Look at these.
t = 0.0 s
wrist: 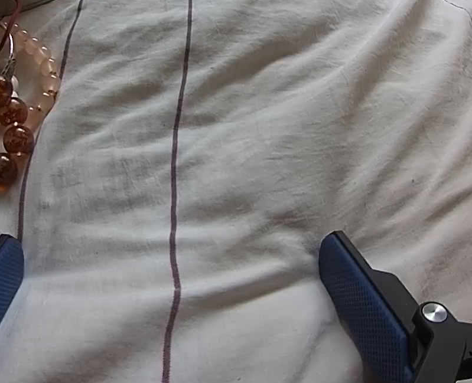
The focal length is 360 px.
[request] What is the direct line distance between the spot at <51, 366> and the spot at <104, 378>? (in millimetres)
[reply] 13 millimetres
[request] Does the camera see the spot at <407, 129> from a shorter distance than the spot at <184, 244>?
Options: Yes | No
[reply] No
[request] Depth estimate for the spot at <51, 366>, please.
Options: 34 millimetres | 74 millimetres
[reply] 74 millimetres
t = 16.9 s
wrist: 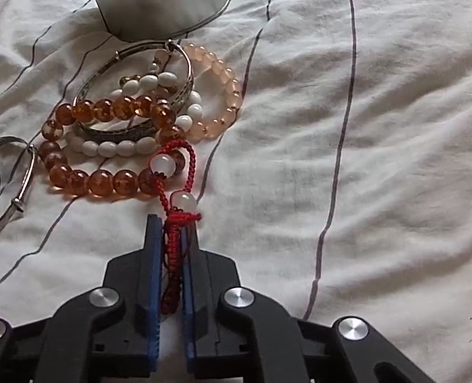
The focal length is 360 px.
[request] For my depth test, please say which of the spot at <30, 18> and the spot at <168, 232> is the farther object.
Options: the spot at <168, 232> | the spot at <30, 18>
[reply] the spot at <30, 18>
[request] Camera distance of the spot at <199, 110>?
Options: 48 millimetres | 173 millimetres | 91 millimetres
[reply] 173 millimetres
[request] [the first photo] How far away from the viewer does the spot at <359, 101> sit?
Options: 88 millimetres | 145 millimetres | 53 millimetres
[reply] 145 millimetres
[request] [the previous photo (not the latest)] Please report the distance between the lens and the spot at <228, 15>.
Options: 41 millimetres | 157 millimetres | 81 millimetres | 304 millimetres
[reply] 157 millimetres
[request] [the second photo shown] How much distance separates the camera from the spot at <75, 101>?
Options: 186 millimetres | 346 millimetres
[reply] 186 millimetres
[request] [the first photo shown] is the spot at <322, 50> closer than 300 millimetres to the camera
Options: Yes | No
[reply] Yes
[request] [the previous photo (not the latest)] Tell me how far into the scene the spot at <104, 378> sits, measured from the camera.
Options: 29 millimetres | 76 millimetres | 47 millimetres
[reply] 76 millimetres
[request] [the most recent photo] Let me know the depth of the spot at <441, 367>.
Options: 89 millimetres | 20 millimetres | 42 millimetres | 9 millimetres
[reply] 89 millimetres
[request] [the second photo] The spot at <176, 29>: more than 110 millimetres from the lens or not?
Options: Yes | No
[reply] Yes
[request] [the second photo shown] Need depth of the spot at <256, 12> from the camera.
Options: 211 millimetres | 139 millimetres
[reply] 211 millimetres
